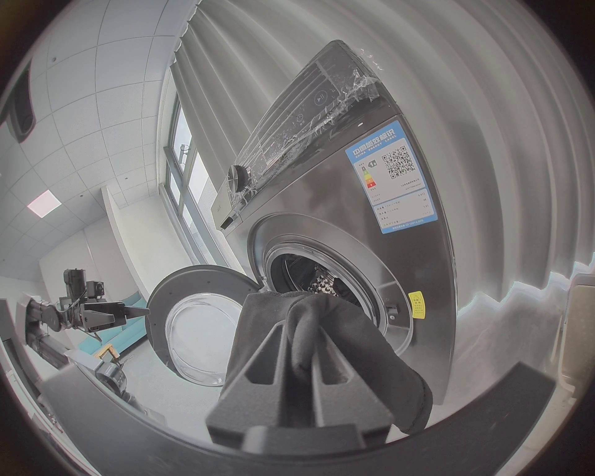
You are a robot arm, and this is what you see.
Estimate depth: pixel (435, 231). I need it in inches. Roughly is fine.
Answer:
6 in
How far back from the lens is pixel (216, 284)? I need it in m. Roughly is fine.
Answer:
0.44 m
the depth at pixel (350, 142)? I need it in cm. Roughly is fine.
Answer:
16 cm
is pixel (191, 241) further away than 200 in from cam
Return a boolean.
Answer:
False
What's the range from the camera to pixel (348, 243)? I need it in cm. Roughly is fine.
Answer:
23 cm
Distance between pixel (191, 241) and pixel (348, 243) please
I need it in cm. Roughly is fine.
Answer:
381 cm
